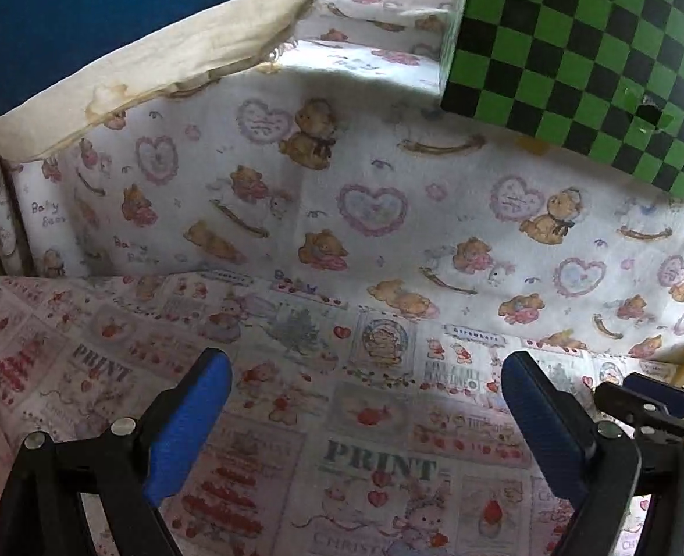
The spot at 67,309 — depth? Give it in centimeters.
20.6 cm.

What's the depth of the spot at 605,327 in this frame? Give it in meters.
0.204 m.

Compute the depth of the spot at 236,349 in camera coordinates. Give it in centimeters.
19.8 cm.

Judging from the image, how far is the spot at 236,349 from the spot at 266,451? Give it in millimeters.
64 mm.

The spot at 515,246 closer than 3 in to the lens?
No.

